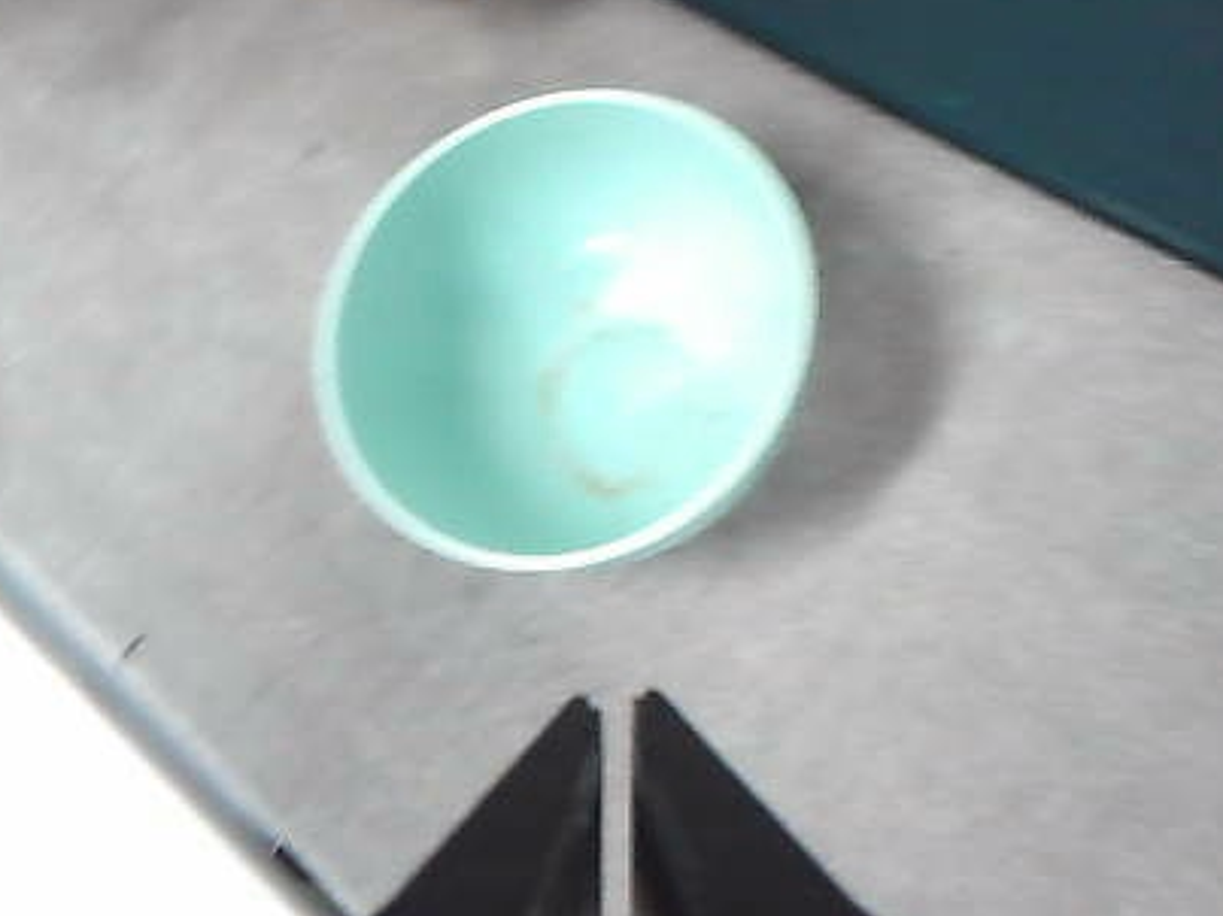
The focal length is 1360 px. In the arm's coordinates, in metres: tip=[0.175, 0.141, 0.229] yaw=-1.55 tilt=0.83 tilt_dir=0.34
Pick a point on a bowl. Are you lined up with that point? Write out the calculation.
Bowl: at (569, 316)
Going straight down, the gripper lands at: (910, 901)
Error right in the picture ≈ -0.076 m
Error up in the picture ≈ 0.150 m
Picture right, in the arm's axes = (cos(yaw), sin(yaw)) = (cos(-1.55), sin(-1.55)) = (0.021, -1.000)
Picture up, in the arm's axes = (-sin(yaw), cos(yaw)) = (1.000, 0.021)
Move = error right × picture right + error up × picture up = -0.076 × (0.021, -1.000) + 0.150 × (1.000, 0.021) = (0.148, 0.079) m
New position = tip + move = (0.175, 0.141) + (0.148, 0.079) = (0.323, 0.220) m
Length of the move = √(0.148² + 0.079²) = 0.168 m
Lined up (within 0.02 m)? 0.168 ≥ 0.02, so no
